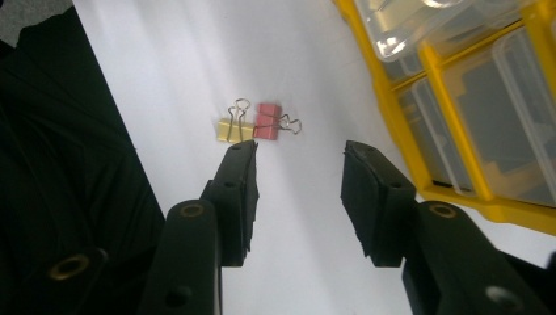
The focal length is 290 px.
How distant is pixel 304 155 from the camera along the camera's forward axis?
0.36 meters

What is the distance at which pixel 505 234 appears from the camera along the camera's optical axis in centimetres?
35.9

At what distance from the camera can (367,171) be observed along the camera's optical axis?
86 millimetres

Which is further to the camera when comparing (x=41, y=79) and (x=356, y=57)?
(x=41, y=79)

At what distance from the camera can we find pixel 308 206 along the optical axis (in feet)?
1.18

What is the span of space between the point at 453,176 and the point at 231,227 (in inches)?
9.99

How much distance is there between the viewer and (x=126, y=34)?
347 mm

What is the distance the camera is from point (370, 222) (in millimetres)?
82

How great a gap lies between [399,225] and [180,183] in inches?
12.45

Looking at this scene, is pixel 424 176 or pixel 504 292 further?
pixel 424 176

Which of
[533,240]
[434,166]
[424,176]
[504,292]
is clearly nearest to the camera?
[504,292]

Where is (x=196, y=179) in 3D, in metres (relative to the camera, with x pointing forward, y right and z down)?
(0.354, -0.101, 0.027)

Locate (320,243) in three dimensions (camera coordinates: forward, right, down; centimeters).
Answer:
(36.0, 5.5, 10.9)

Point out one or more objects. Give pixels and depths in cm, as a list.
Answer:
- yellow clip (232, 129): 33.5 cm
- red clip (266, 121): 33.8 cm

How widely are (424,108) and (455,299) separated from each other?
0.24m

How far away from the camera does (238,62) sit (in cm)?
35.1

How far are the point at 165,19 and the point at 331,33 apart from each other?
204 mm

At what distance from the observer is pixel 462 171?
252mm
